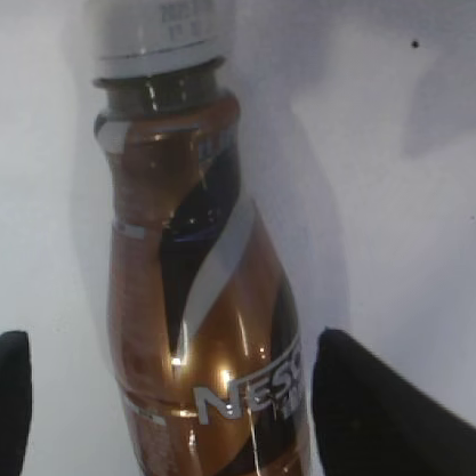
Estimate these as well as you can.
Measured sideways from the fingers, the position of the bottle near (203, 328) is 0.008 meters right.
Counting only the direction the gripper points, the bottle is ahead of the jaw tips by 0.022 meters.
